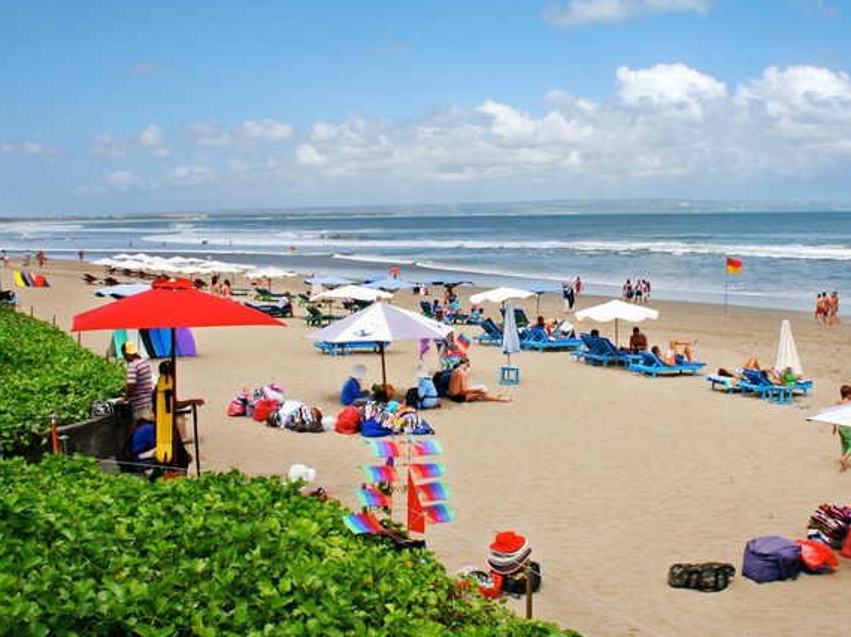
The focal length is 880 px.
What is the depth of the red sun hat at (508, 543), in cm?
701.2
